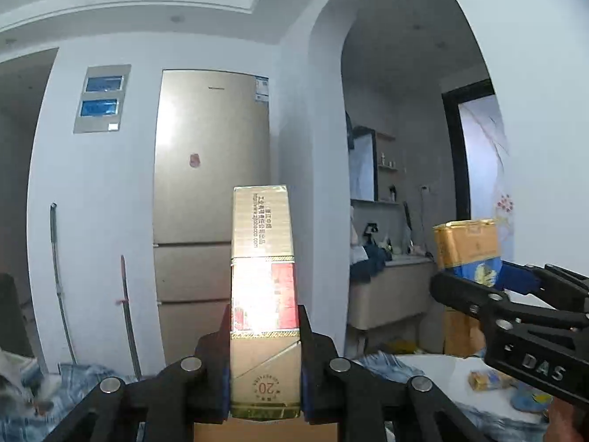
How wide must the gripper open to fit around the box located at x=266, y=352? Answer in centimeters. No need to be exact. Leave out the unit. 2
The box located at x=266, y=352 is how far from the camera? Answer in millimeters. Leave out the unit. 82
